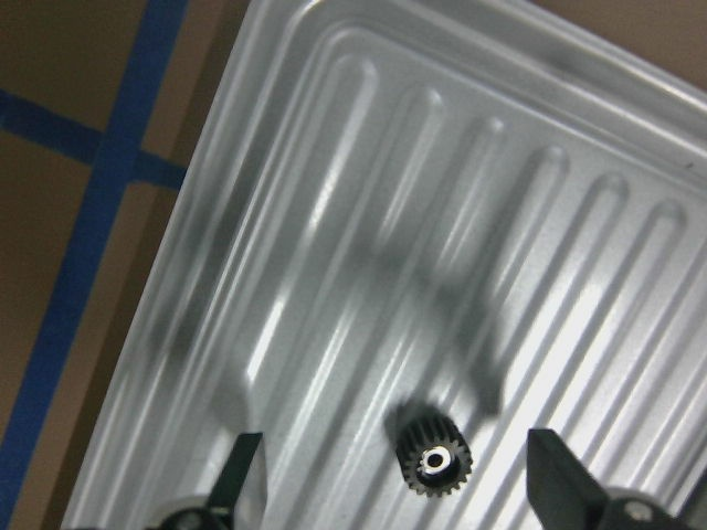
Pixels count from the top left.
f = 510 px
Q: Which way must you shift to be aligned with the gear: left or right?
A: right
